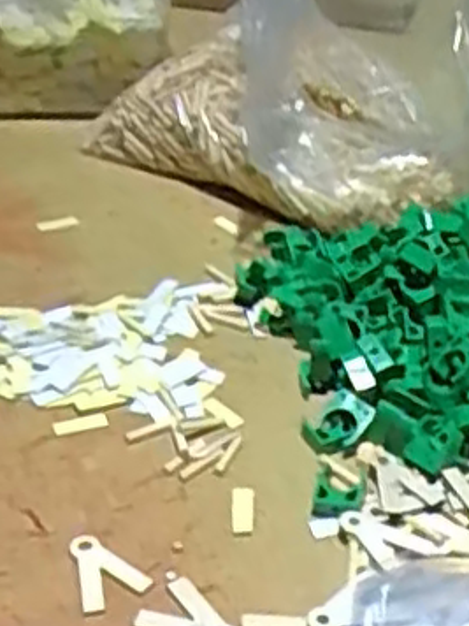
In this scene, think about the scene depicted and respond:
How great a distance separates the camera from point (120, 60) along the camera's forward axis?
81.6 cm

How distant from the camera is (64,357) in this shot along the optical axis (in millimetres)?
581

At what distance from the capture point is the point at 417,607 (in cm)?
43.9

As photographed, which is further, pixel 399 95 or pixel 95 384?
pixel 399 95

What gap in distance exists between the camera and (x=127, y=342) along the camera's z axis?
1.954ft

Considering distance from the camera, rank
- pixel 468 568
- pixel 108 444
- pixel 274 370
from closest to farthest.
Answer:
pixel 468 568
pixel 108 444
pixel 274 370

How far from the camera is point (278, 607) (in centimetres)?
44.0

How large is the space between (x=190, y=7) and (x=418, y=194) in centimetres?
40.1

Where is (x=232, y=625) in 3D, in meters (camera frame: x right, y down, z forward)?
(-0.001, 0.136, 0.436)

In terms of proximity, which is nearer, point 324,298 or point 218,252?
point 324,298

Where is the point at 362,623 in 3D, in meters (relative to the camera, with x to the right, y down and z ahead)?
(0.055, 0.135, 0.430)

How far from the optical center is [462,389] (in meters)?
0.532

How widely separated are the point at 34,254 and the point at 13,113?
197 mm

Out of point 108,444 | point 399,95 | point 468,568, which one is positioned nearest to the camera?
point 468,568

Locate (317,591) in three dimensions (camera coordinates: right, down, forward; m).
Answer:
(0.036, 0.124, 0.444)

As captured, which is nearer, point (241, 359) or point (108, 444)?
point (108, 444)

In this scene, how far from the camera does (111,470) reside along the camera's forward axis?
1.706ft

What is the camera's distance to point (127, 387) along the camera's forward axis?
56.6 centimetres

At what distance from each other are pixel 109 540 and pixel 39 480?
2.17 inches

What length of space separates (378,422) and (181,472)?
0.344 ft

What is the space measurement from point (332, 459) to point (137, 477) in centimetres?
9.9

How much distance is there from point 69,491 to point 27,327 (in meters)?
0.134

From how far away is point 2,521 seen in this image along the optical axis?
48.6 centimetres
